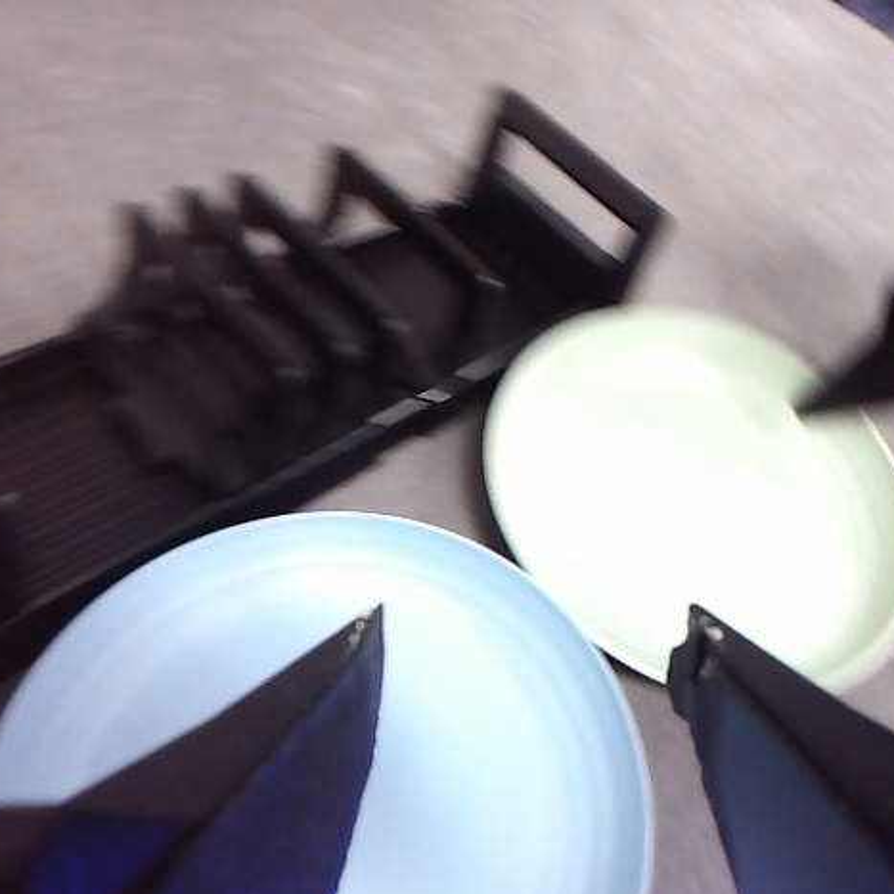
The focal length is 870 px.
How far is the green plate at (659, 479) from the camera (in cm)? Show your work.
Physical size ~ 20.9 cm
Opposite edges: (539, 339), (872, 672)
Apparent size = sqrt((872 - 539)**2 + (672 - 339)**2) = 471 px
Depth = focal length * physical size / apparent size = 870 * 20.9 / 471 = 38.6 cm
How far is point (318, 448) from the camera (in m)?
0.35
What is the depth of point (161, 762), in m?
0.08
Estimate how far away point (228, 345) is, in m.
0.36
